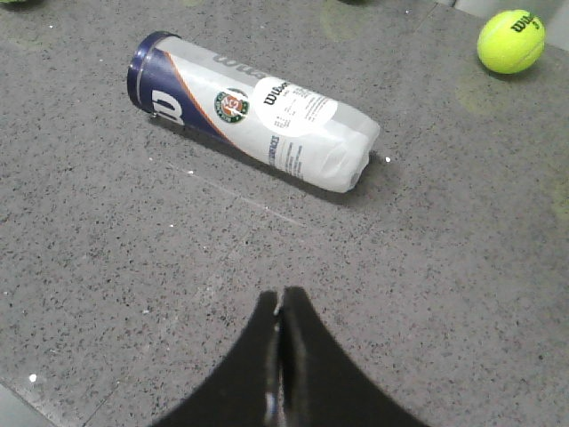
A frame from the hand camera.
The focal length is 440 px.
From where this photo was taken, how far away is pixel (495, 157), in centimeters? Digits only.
43.6
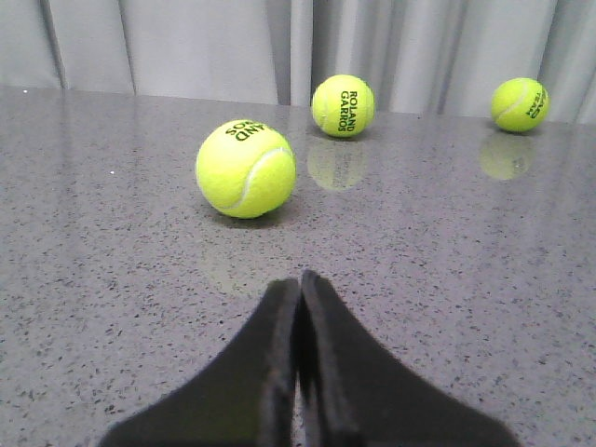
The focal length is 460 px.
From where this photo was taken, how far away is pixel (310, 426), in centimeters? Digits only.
9.0
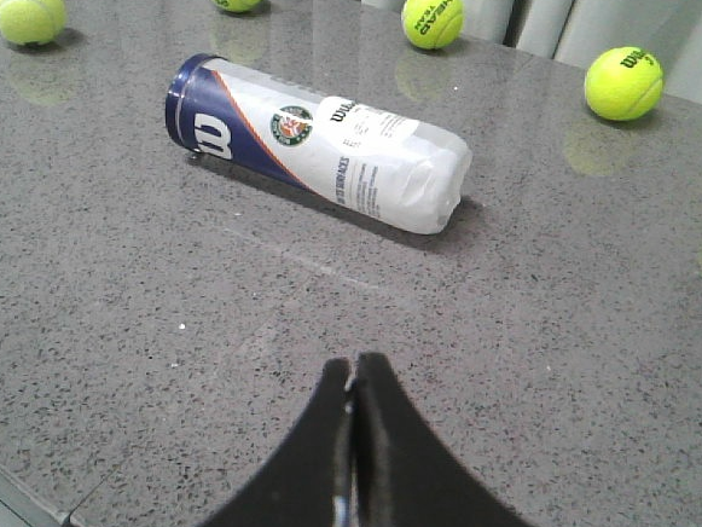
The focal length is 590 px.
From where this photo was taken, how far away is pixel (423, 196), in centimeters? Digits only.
38.2
